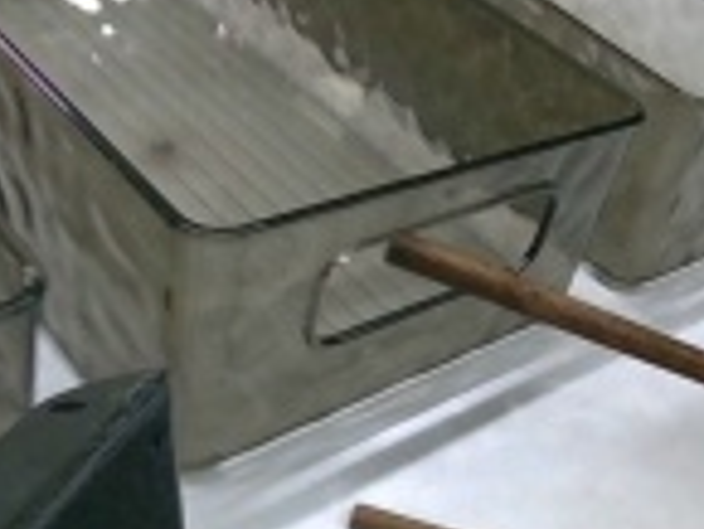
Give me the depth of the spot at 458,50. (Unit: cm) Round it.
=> Approx. 36cm
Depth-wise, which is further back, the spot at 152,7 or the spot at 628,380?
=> The spot at 152,7
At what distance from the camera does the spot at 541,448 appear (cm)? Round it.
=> Approx. 29cm
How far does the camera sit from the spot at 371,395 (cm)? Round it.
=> Approx. 30cm
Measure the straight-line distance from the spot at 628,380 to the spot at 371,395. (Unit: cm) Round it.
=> Approx. 9cm
